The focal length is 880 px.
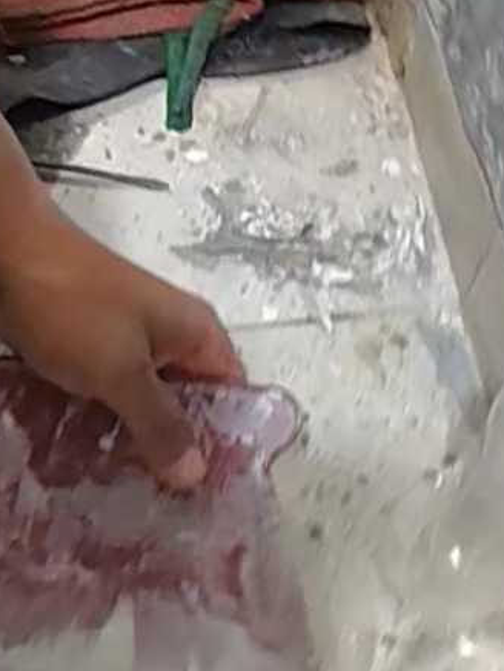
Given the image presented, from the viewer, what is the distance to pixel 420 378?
0.518m

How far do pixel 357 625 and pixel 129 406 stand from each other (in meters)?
0.186

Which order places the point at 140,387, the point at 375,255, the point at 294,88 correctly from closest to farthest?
the point at 140,387 < the point at 375,255 < the point at 294,88

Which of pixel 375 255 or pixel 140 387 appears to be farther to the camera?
pixel 375 255

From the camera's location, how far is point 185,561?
1.235 feet

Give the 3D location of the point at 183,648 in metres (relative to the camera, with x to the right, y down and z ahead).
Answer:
(-0.027, 0.124, 0.373)

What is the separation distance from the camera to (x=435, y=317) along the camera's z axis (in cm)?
53.5

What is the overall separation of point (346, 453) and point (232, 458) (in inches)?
5.23

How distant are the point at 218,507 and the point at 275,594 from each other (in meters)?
0.042

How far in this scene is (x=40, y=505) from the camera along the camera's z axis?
379 millimetres

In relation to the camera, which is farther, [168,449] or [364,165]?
[364,165]

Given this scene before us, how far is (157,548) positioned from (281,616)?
0.058m

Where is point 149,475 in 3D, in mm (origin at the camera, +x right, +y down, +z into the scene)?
(-42, 56, 375)

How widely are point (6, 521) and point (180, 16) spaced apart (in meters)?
0.365

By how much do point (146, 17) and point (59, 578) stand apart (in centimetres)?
37.8

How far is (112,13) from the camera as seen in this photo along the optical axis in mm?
579

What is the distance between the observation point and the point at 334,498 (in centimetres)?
48.4

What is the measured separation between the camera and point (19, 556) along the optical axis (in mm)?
377

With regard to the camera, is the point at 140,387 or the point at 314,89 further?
the point at 314,89

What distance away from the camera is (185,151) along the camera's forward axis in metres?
0.572

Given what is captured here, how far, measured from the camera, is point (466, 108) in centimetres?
47.7

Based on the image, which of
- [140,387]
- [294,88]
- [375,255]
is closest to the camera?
[140,387]

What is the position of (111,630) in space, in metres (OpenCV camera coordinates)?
(-0.056, 0.117, 0.375)
